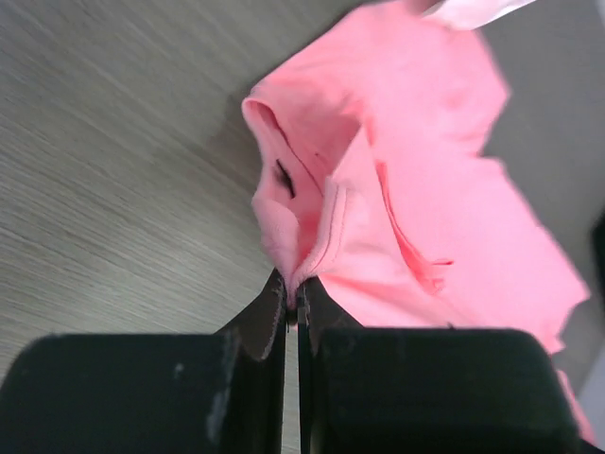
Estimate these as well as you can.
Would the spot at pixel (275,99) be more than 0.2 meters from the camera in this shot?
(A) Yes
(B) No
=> A
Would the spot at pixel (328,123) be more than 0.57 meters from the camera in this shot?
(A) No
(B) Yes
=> A
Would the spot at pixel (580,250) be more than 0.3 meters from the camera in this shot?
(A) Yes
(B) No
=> A
